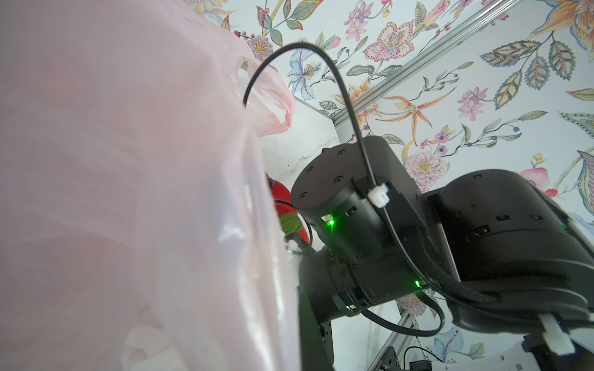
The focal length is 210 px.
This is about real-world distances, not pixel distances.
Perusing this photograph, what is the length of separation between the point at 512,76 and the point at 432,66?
8.57 inches

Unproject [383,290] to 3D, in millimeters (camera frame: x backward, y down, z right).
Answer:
(-141, 70, 61)

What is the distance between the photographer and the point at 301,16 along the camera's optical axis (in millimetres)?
526

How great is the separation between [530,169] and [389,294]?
712 millimetres

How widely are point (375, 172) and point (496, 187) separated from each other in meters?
0.097

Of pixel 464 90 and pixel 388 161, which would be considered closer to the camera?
pixel 388 161

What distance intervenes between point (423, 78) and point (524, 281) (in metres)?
0.824

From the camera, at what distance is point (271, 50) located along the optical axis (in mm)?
581

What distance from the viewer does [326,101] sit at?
0.843m

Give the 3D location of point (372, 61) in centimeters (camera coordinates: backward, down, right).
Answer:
(-71.6, -38.5, 27.1)

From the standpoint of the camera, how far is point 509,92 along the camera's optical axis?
59.7cm

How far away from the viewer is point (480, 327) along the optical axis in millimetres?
118

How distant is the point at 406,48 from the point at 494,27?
0.801 feet

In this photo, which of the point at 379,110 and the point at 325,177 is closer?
the point at 325,177

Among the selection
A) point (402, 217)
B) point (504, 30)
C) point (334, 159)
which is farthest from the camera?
point (504, 30)

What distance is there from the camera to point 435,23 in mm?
639

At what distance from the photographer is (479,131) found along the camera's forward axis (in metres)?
0.634

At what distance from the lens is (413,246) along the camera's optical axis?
0.116 metres

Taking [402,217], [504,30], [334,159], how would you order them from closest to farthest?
[402,217] < [334,159] < [504,30]

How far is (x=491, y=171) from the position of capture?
0.145 m

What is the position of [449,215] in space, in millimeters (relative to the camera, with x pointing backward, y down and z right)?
(-144, 23, 108)

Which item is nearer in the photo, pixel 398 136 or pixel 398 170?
pixel 398 170

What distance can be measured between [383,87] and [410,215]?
33.23 inches
